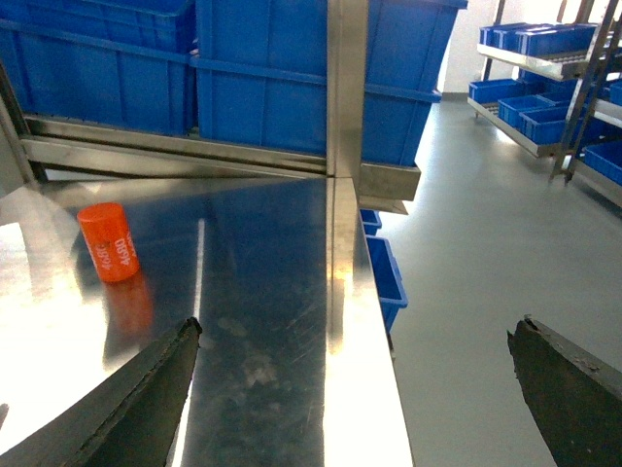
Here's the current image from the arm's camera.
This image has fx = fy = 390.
Q: Determine whether the spot at pixel [62, 420] is located at a distance greater than 15 cm from the camera. Yes or no?
A: no
Q: What is the distance between the camera and the spot at pixel [115, 152]? (in centimetres) Leave out the unit.
A: 74.2
Q: Depth-wise, which is further back, the spot at pixel [104, 172] or the spot at pixel [584, 374]?
A: spot at pixel [104, 172]
